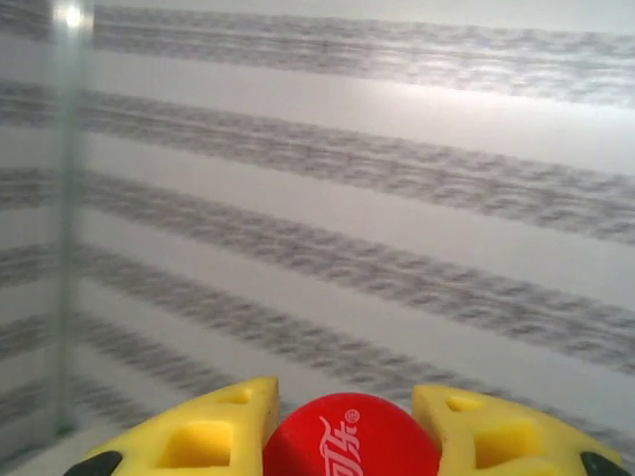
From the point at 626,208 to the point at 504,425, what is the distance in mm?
481

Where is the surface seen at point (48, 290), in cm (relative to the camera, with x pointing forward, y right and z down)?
(83.5, -49.1, 9.6)

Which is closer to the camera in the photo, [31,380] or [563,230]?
[563,230]

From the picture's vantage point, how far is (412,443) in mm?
77

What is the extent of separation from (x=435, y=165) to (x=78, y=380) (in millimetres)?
800

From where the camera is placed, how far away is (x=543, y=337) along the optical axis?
509 mm

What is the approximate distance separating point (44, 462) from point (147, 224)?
740 mm

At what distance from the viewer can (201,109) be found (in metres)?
0.676

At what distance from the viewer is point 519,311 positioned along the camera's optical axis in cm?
51.6

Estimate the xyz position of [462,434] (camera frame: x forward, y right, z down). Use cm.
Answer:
(6.8, 2.2, 3.0)

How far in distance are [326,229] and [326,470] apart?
21.39 inches

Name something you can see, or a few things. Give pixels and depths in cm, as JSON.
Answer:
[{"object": "red cap", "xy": [352, 456], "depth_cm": 7.4}]

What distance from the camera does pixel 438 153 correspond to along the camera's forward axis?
0.533m

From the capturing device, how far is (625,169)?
0.450 meters

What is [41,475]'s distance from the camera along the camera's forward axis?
6.0 cm

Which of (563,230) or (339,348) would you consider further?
(339,348)

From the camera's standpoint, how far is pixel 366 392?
62.2 centimetres

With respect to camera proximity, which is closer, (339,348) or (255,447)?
(255,447)
